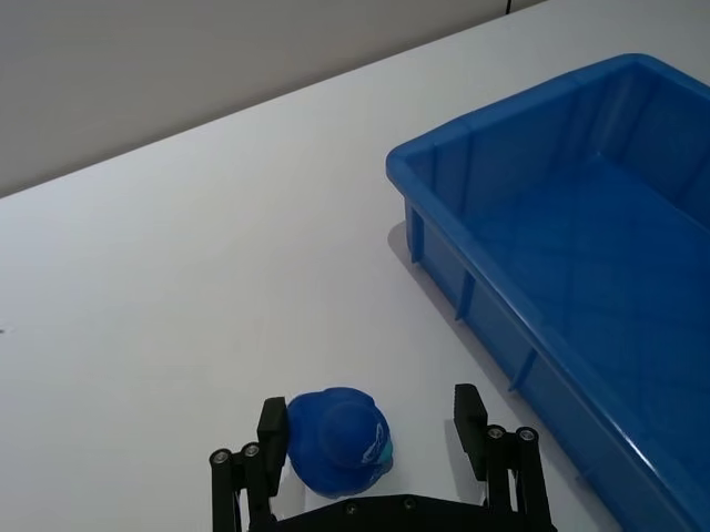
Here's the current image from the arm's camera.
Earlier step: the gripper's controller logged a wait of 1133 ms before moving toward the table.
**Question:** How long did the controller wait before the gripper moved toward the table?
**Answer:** It waited 1133 ms before moving.

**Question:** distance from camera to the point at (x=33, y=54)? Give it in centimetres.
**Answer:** Approx. 27.7 cm.

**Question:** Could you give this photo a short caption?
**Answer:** Robot gripper reaching for a small blue object

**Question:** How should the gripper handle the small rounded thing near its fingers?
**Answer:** Close the fingers gently around its sides and lift it slowly so it doesn't roll away.

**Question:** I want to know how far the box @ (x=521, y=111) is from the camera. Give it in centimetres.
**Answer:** Approx. 22.5 cm.

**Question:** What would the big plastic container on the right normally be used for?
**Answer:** Storing or carrying items

